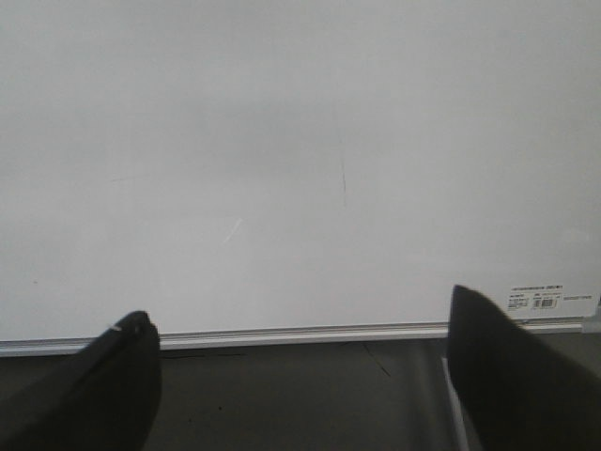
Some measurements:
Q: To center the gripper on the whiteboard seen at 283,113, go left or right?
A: From what I can see, left.
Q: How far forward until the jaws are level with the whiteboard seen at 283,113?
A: The whiteboard seen at 283,113 is 242 mm ahead.
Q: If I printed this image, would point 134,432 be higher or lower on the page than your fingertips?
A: Point 134,432 is lower in the image.
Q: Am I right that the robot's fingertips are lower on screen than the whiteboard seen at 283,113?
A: Yes.
